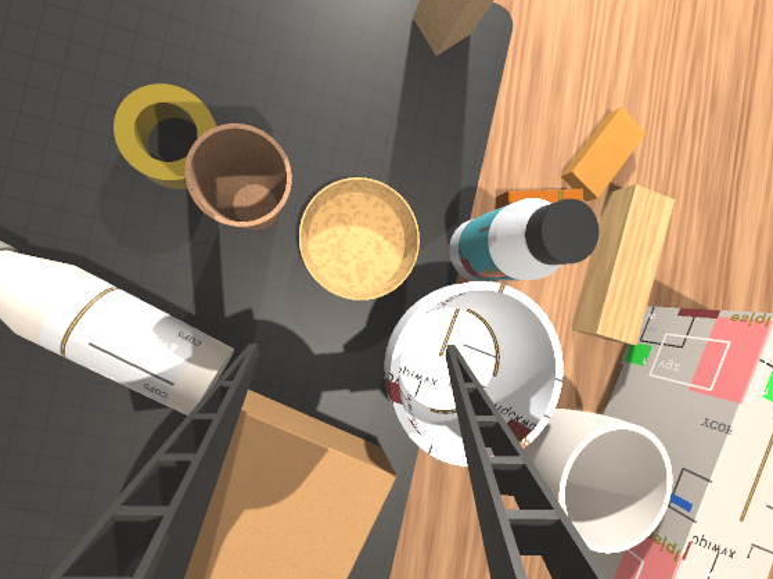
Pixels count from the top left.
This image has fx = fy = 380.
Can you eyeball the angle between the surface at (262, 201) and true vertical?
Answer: 90°
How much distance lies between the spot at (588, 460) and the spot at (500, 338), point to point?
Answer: 0.10 m
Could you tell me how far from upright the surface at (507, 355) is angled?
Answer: 26°
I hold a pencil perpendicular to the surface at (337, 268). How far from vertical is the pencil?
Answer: 0°
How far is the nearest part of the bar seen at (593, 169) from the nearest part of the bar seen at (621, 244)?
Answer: 0.01 m
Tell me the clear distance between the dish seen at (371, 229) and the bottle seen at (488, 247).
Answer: 0.03 m
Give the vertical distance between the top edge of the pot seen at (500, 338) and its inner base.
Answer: 0.05 m
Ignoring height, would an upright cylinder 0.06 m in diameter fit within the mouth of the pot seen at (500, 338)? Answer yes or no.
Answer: yes
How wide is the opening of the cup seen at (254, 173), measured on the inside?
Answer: 0.04 m
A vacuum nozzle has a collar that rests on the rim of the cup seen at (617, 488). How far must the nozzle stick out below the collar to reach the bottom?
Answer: 0.07 m
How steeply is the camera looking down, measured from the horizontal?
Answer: 77°
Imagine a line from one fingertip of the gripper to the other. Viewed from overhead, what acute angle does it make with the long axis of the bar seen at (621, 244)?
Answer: 75°
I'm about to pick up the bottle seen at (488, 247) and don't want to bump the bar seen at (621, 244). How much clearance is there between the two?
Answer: 0.07 m
